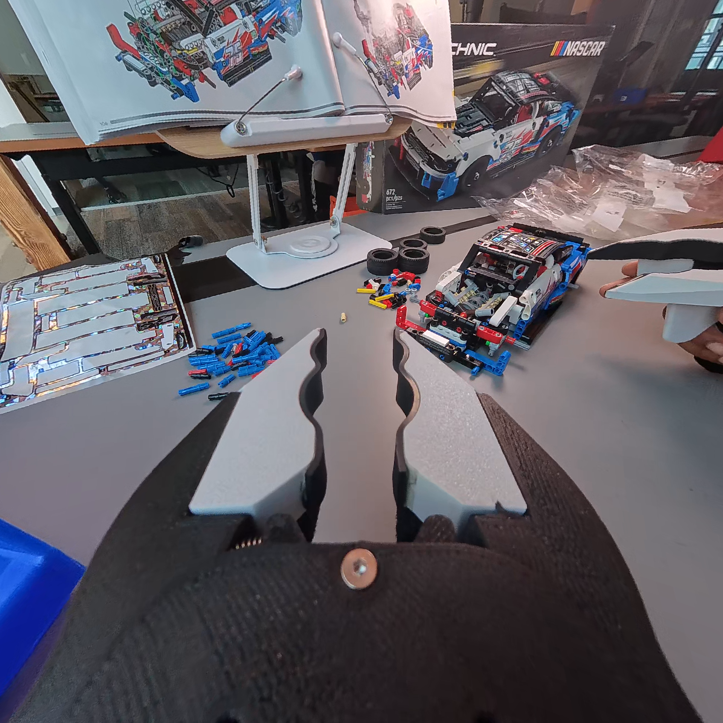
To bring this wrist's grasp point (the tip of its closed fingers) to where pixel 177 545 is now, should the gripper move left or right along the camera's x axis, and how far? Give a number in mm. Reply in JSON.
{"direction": "left", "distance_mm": 34}

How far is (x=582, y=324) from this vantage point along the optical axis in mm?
335

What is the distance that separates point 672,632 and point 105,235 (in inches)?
128.49

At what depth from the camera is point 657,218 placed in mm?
457

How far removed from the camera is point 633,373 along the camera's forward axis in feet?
0.914

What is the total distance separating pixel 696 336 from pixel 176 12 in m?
0.495

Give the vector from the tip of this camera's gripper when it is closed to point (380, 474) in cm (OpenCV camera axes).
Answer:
(1.3, 9.2, 5.5)

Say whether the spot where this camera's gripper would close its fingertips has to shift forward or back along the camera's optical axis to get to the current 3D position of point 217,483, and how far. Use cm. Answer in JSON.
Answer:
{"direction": "back", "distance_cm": 8.5}

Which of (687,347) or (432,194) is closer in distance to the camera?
(687,347)

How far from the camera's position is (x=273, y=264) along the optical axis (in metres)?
0.435

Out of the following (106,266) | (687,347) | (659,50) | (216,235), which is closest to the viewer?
(687,347)

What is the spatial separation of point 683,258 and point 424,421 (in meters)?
0.309

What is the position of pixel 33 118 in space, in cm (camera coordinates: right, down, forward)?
(-259.0, -191.7, 239.6)

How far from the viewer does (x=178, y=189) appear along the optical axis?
3300 millimetres

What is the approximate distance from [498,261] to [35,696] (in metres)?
0.389

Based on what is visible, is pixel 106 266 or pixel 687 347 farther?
pixel 106 266

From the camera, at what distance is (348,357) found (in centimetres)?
29.7

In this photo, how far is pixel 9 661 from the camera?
0.122 metres

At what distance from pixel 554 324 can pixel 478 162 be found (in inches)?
16.54

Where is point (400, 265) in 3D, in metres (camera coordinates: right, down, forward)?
(0.054, -0.135, 0.425)

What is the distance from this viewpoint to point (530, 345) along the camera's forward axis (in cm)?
31.0

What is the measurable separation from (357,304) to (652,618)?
1.072 feet

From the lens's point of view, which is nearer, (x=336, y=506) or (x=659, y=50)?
(x=336, y=506)

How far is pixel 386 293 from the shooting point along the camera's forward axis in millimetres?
376

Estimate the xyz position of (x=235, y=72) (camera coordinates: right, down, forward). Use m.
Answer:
(-0.120, -0.274, 0.288)

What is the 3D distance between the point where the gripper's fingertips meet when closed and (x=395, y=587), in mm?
116

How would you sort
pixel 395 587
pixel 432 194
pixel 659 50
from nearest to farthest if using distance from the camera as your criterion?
pixel 395 587 → pixel 432 194 → pixel 659 50
